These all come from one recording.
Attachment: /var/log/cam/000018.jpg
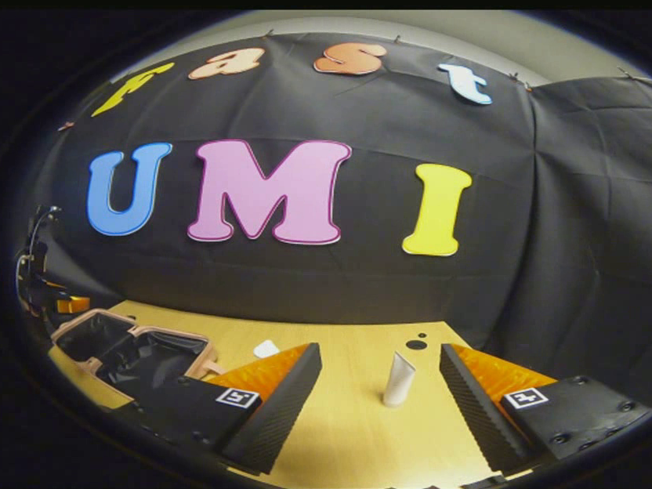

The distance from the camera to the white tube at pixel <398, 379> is 292 millimeters.
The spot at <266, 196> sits 524 millimeters from the camera.
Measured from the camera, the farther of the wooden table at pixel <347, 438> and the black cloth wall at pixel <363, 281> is the black cloth wall.
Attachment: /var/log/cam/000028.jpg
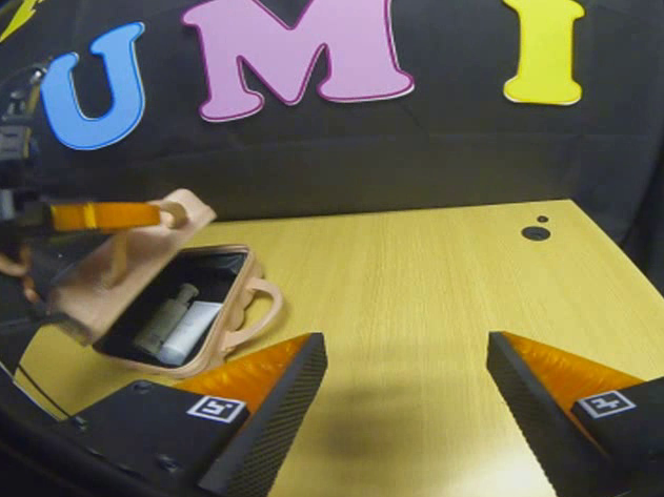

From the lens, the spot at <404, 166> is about 570 millimeters away.
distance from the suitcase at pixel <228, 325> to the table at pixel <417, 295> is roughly 271 millimeters
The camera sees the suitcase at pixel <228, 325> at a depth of 403 millimeters.
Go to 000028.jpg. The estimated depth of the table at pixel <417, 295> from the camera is 445 millimeters.
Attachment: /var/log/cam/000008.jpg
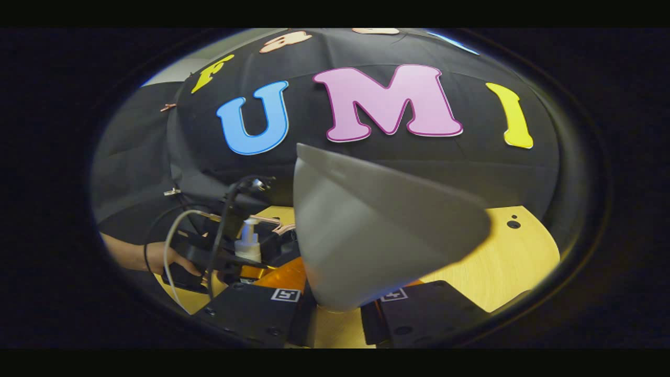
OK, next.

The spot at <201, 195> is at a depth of 514 millimeters.
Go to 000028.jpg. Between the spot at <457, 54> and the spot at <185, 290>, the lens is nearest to the spot at <457, 54>.
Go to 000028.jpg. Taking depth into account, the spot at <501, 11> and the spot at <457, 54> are 134 millimeters apart.
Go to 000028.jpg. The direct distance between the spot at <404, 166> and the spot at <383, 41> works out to 273 millimeters.
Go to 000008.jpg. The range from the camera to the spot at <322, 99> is 358 millimeters.
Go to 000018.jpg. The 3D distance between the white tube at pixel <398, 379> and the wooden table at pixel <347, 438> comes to 142 millimeters.
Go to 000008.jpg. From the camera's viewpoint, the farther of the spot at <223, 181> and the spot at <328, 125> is the spot at <223, 181>.
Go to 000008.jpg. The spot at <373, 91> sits 305 millimeters from the camera.
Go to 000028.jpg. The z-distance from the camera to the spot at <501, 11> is 307 millimeters.
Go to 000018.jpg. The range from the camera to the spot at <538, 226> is 528 millimeters.
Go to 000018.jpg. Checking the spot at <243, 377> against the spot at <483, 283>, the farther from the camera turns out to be the spot at <483, 283>.
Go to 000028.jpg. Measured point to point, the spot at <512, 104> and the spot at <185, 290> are 693 millimeters apart.
